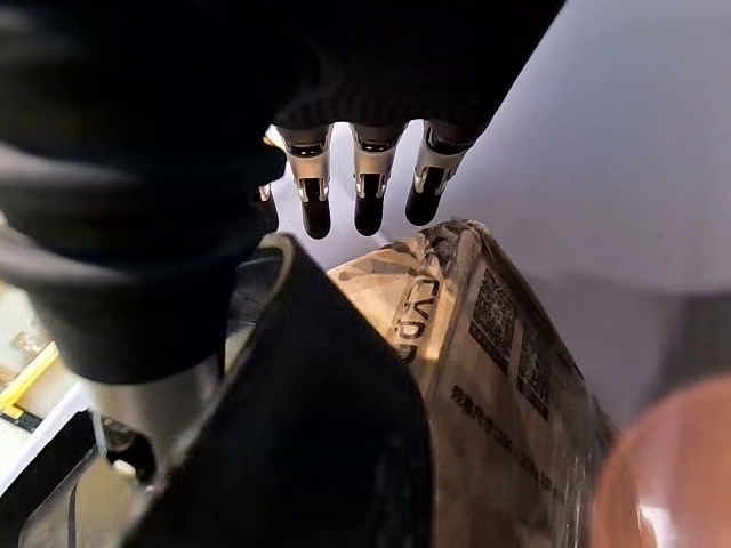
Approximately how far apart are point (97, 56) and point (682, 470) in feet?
0.655

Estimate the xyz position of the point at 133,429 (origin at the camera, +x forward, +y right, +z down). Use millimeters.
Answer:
(66, -39, 25)

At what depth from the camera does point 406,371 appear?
7.8 centimetres

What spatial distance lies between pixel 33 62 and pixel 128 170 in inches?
0.52

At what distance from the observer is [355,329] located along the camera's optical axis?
7.7cm

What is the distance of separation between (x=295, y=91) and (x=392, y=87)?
20 mm

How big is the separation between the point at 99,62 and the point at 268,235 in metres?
0.048

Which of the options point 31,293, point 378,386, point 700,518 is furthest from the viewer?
point 700,518

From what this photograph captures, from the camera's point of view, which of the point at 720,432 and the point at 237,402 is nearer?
the point at 237,402

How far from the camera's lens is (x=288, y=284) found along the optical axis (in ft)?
0.232

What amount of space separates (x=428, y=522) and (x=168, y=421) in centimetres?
5.2

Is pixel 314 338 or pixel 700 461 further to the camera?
pixel 700 461

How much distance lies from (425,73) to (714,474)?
0.170 m

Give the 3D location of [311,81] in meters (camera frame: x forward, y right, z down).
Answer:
(0.063, -0.006, -0.037)

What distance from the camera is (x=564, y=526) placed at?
9.2 centimetres

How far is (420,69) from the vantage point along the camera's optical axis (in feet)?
0.214

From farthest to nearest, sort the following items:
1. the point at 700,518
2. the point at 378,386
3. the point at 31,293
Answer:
the point at 700,518 → the point at 378,386 → the point at 31,293

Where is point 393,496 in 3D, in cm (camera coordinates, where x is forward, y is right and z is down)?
(6.3, 0.8, 3.6)

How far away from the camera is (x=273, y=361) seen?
0.200ft

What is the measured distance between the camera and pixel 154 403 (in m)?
0.064

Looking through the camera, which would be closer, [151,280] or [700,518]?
[151,280]

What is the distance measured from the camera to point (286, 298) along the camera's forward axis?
0.069 metres

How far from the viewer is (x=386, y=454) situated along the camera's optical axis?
0.065 meters
